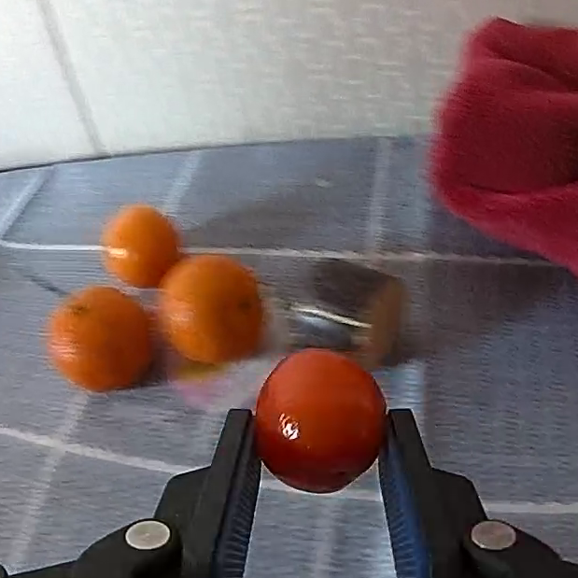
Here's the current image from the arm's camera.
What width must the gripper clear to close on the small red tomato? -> Around 0.026 m
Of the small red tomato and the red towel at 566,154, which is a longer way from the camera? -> The red towel
